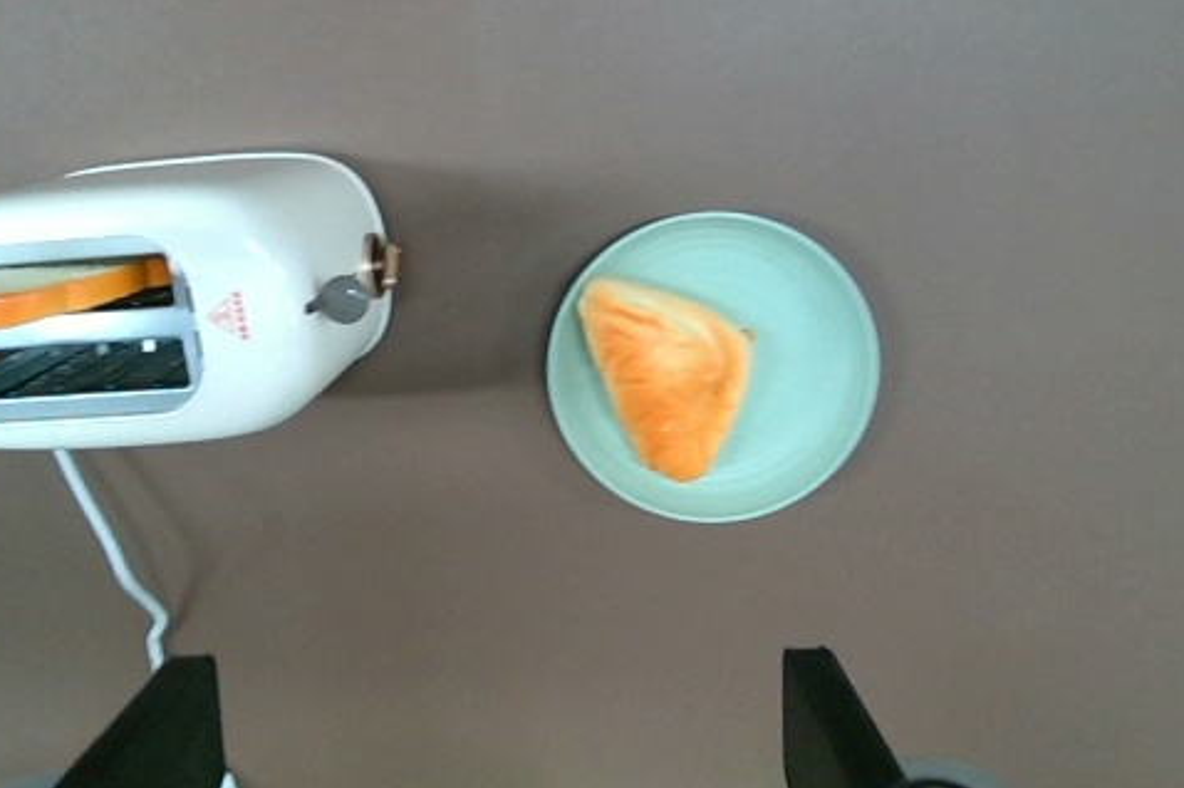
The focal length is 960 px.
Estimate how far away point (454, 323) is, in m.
0.61
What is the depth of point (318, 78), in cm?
58.0
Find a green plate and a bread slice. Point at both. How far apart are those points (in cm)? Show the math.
Green plate: at (766, 276), depth ~ 57.7 cm
Bread slice: at (672, 360), depth ~ 55.5 cm
Difference across the image ~ 7.7 cm
Depth difference = 57.7 - 55.5 = 2.2 cm
Straight-line distance = sqrt(difference across the image**2 + depth difference**2) = sqrt(7.7**2 + 2.2**2) = 8.0 cm
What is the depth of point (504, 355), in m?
0.61
